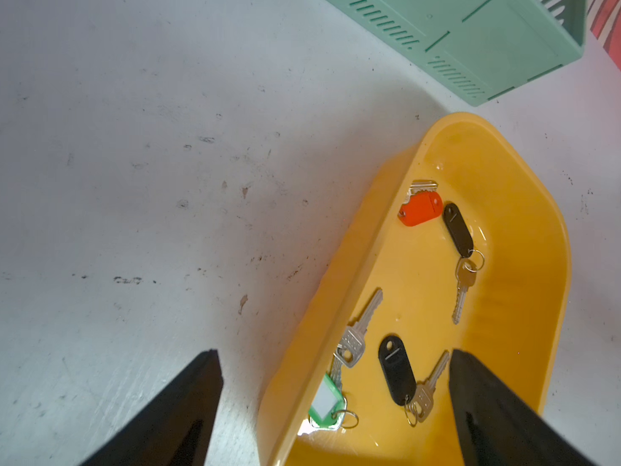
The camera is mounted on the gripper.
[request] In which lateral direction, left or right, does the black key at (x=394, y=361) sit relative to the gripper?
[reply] right
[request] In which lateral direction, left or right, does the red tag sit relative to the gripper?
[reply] right
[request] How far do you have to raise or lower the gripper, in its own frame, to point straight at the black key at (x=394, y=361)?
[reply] down 98 millimeters
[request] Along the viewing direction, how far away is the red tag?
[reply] about 231 millimeters
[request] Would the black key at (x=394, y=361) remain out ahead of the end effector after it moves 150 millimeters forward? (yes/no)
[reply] no
